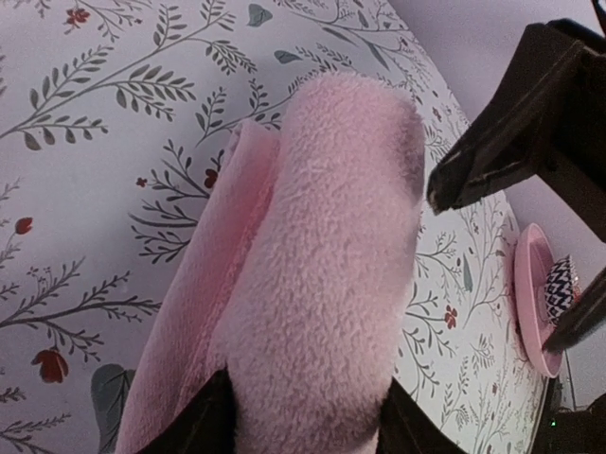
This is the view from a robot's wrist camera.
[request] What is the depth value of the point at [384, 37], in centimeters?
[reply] 29.6cm
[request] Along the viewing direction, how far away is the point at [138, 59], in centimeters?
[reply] 12.4cm
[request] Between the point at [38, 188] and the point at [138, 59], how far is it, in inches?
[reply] 3.0in
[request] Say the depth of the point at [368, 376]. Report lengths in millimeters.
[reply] 68mm
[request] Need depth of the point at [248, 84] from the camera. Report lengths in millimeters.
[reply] 159mm
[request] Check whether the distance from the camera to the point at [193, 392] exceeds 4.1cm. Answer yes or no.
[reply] yes
